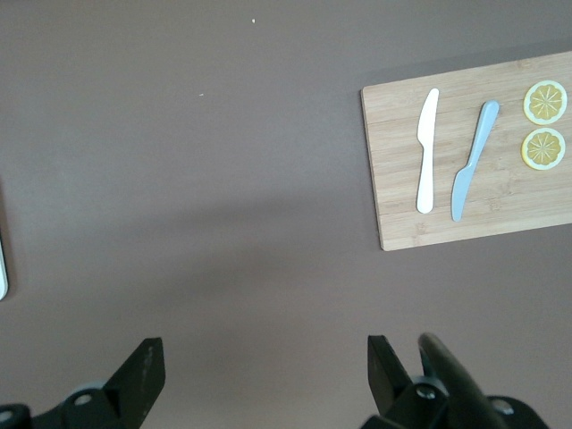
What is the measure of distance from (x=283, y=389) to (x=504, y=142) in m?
0.50

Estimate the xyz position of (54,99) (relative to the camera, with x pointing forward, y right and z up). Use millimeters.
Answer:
(506, -345, 172)

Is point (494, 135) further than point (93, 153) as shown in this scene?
No

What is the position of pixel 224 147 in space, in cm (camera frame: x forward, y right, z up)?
(50.8, -9.3, 10.0)

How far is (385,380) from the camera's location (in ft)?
0.39

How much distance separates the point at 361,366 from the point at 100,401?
20.11 inches

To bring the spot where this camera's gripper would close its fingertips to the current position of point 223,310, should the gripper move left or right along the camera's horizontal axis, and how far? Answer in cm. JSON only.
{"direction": "left", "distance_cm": 9.0}

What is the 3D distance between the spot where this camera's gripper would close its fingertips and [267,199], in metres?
0.36

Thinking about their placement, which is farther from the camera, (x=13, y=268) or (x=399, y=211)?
(x=13, y=268)

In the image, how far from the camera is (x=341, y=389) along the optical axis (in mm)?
553

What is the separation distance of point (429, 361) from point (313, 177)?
0.40 m

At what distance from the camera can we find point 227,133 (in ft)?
1.66

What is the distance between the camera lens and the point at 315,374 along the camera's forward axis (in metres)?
0.55

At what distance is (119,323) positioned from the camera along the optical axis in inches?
21.66

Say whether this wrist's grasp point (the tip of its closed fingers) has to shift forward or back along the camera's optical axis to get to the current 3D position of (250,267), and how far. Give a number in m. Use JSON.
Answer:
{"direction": "forward", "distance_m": 0.367}

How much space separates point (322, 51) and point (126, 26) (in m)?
0.28

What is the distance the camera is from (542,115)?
18.77 inches

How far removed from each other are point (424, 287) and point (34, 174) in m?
0.62

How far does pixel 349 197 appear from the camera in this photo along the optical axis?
0.51 meters

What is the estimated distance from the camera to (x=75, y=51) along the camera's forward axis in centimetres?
49.6

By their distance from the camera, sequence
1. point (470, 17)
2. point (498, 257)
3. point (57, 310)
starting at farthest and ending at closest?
point (57, 310)
point (498, 257)
point (470, 17)

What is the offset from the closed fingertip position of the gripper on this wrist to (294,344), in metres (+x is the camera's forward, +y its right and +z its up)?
(0.382, 0.021, -0.144)

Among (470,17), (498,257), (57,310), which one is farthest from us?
(57,310)

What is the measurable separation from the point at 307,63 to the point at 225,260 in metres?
0.31

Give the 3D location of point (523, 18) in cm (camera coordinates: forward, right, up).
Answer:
(47.2, 32.4, 27.2)

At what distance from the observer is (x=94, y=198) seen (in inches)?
20.66

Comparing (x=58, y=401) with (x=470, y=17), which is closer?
(x=470, y=17)
